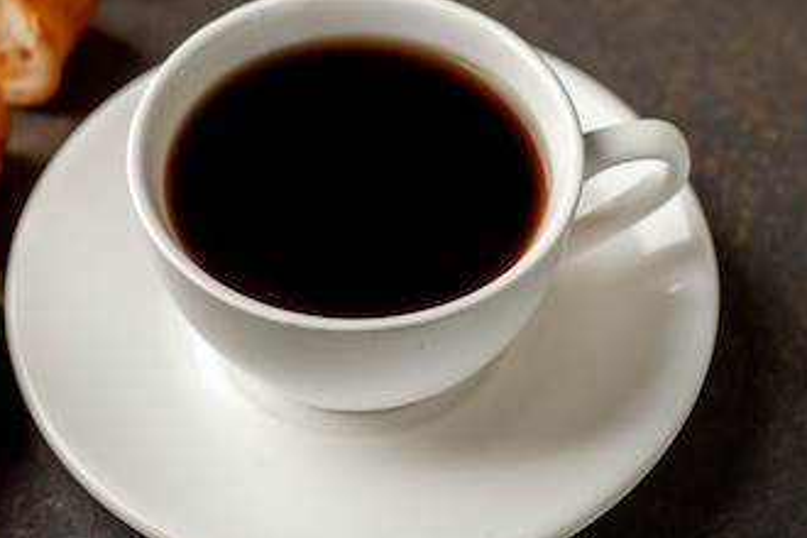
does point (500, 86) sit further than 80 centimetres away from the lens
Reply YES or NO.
NO
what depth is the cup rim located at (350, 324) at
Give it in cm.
43.7 centimetres
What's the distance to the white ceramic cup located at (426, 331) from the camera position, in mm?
439 millimetres
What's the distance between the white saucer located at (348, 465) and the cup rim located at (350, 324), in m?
0.046 metres
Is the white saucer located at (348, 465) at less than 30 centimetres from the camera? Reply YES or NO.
NO
